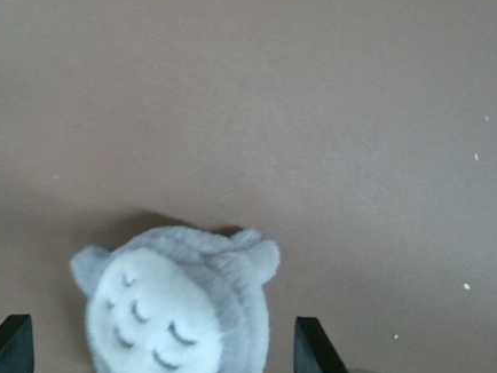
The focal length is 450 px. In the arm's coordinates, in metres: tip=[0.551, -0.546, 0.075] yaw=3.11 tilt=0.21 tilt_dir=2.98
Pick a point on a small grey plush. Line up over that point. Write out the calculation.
Small grey plush: at (173, 328)
Going straight down, the gripper lands at: (158, 325)
Gap right in the image ≈ 0.006 m
Gap up in the image ≈ -0.002 m
Image right, in the arm's axes = (cos(yaw), sin(yaw)) = (cos(3.11), sin(3.11)) = (-1.000, 0.032)
Image up, in the arm's axes = (-sin(yaw), cos(yaw)) = (-0.032, -1.000)
Move = gap right × image right + gap up × image up = 0.006 × (-1.000, 0.032) + (-0.002) × (-0.032, -1.000) = (-0.006, 0.002) m
New position = tip + move = (0.551, -0.546) + (-0.006, 0.002) = (0.545, -0.544) m
Length of the move = √((-0.006)² + 0.002²) = 0.006 m
Lined up before the move (within 0.02 m)? 0.006 < 0.02, so yes
